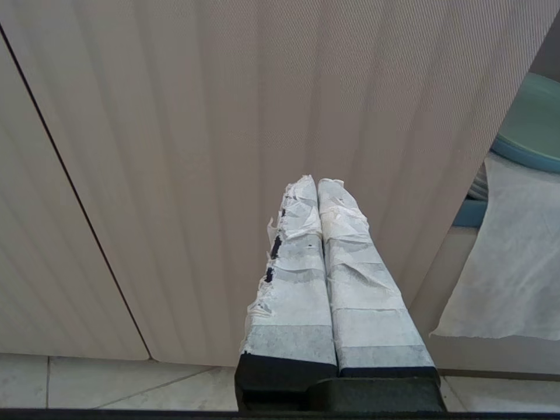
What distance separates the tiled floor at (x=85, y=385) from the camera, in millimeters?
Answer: 667
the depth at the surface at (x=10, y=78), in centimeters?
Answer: 31
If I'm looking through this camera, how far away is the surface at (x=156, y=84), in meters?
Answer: 0.31
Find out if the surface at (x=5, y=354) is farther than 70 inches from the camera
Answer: No.
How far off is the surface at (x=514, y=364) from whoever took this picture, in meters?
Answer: 0.64
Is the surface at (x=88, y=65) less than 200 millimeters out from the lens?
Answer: No.
